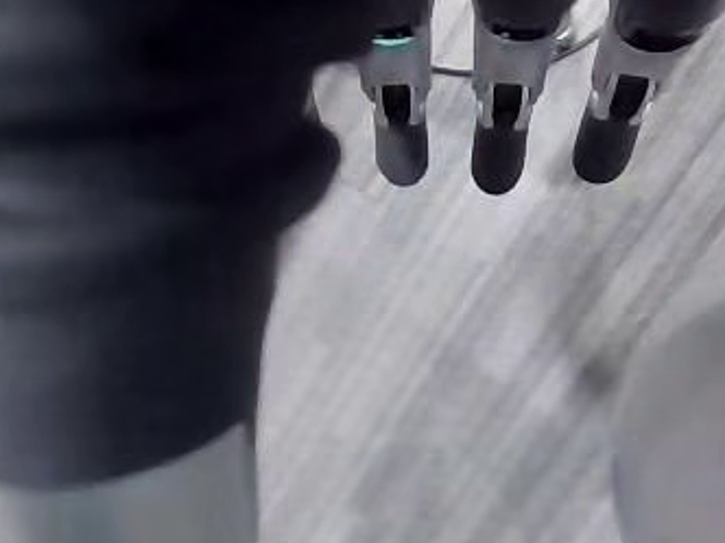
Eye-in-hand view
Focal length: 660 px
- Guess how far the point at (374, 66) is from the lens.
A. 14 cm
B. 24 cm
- A
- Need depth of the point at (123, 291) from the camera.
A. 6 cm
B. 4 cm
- A
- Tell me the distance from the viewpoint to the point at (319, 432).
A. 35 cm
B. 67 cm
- B
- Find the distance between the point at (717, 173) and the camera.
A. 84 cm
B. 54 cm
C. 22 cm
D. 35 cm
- B
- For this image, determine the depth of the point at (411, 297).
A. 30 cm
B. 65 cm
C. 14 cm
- B
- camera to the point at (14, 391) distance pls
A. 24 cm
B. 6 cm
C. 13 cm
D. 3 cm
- B
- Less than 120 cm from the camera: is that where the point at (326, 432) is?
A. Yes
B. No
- A
